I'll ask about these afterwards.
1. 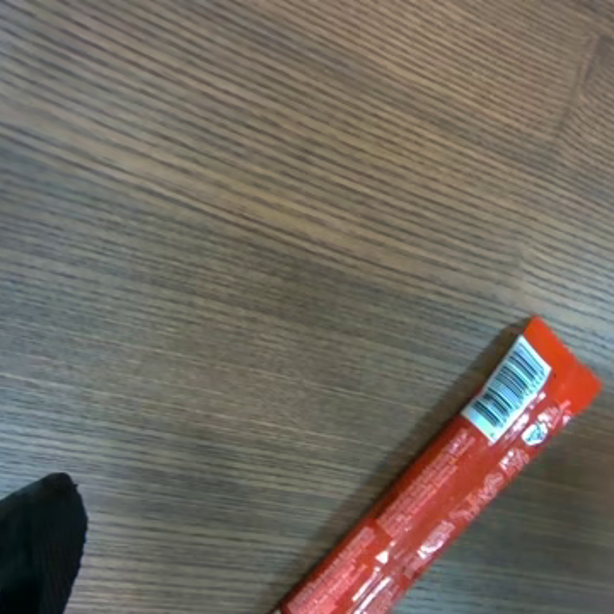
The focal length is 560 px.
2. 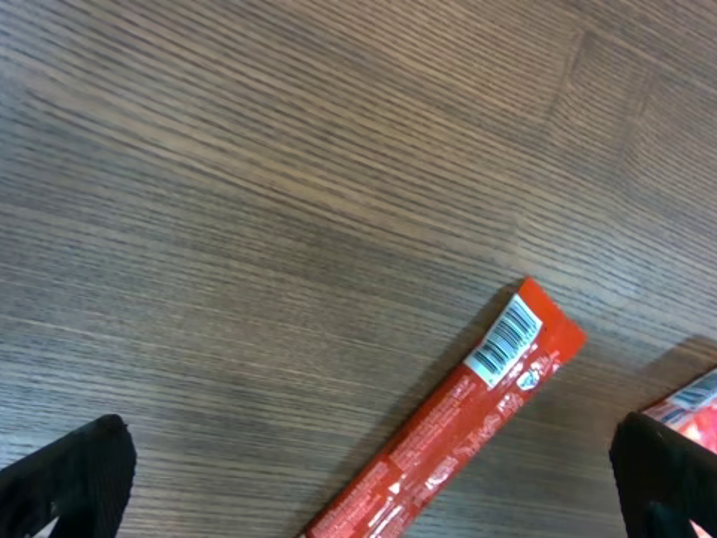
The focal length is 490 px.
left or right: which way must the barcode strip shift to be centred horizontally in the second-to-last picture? left
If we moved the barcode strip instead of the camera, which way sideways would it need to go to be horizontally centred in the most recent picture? left
